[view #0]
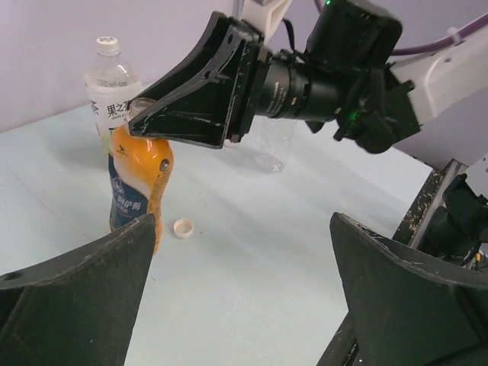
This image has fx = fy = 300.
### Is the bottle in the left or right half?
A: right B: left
B

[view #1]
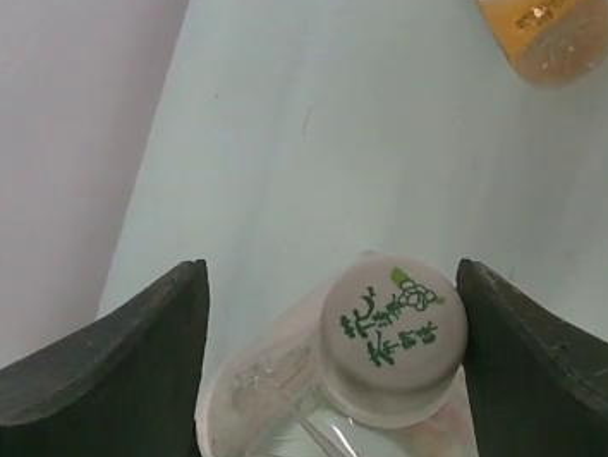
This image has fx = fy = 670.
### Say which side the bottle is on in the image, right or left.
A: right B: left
A

